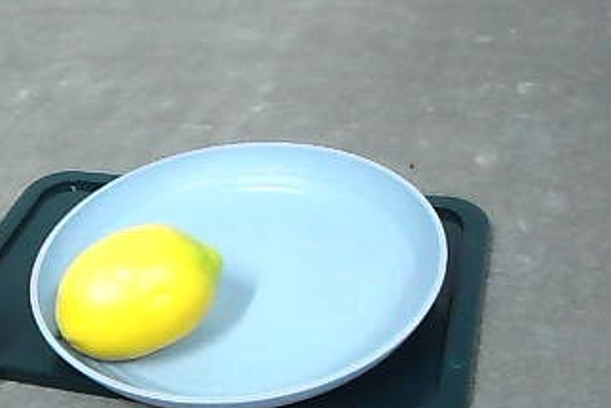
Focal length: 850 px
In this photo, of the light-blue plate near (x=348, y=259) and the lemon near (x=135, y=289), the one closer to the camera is the lemon.
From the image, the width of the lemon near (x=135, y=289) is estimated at 7.0 cm.
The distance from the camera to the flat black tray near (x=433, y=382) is 37.0 cm.
